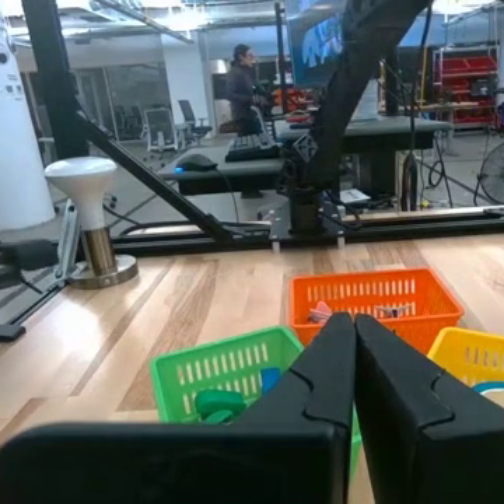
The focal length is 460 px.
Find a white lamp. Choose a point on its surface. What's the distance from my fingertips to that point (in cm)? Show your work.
Where the fingertips would meet: at (354, 332), depth ≈ 10.9 cm
White lamp: at (80, 175), depth ≈ 59.6 cm
Ahead = object depth - fingertip depth = 59.6 - 10.9 = 48.7 cm
Right of the fingertips ≈ -31.4 cm
Down from the fingertips ≈ -12.3 cm
Straight-line distance = √(ahead² + right² + down²) = √(48.7² + (-31.4)² + (-12.3)²) = 59.2 cm
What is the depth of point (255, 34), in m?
3.763
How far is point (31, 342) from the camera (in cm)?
50.8
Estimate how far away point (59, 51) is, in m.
0.644
